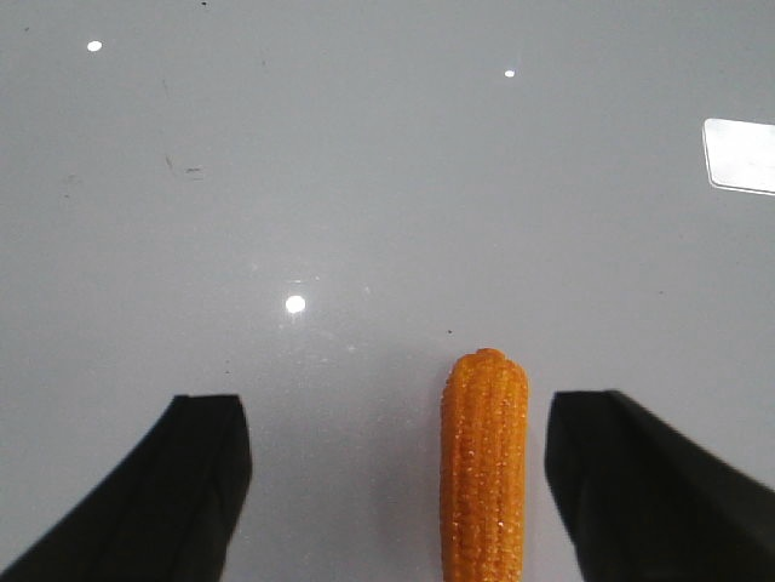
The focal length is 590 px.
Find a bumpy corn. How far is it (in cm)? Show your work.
Location: (486, 393)
Edges: (440, 464), (525, 466)
Size in the image = √((525 - 440)² + (466 - 464)²) = 85 px
True size ≈ 4.2 cm
Distance from the camera = focal length × true size / size in the image = 590 × 4.2 / 85 = 29.2 cm
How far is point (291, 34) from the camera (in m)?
0.558
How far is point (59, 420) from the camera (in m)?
0.350
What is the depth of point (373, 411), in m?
0.355
